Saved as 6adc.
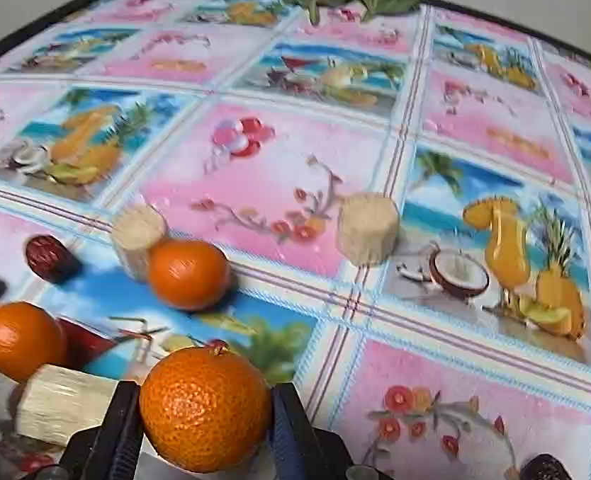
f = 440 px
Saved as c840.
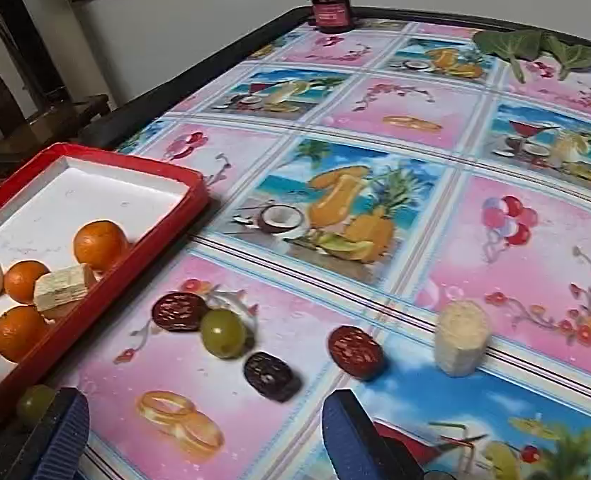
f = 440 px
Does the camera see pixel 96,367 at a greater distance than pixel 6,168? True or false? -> False
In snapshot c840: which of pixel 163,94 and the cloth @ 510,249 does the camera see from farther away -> Pixel 163,94
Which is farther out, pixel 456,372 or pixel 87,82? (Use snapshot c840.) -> Pixel 87,82
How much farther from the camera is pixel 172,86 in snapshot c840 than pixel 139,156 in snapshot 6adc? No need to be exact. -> 28 centimeters
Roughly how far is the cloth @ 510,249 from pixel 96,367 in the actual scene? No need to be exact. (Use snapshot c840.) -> Approximately 26 centimeters
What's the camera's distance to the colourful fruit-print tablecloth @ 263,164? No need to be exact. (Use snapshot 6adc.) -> Approximately 26 centimeters
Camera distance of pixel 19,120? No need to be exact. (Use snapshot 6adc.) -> Approximately 31 centimeters
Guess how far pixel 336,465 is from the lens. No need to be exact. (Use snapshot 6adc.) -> Approximately 8 centimeters
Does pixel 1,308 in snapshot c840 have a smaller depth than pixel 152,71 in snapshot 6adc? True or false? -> True
